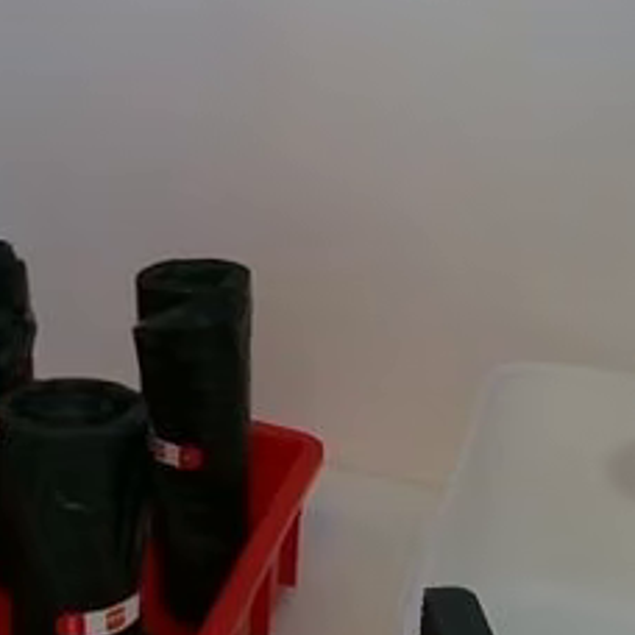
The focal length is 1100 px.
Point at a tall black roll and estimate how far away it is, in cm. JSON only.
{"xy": [190, 332], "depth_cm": 42.6}
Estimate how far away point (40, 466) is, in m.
0.331
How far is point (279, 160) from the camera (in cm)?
57.0
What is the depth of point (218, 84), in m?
0.569
